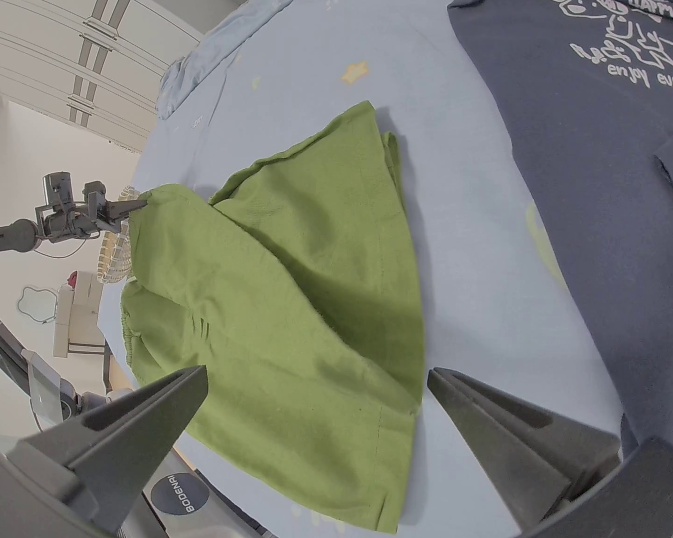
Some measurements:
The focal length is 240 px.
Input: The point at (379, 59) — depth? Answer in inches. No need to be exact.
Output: 7 in
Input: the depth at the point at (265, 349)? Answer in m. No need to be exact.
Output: 0.17 m
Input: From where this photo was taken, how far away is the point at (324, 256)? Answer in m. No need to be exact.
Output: 0.16 m
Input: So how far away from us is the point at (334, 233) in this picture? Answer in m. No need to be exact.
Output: 0.16 m
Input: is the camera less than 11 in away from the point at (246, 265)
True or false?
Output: True
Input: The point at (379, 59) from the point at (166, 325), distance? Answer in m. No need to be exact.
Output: 0.40 m
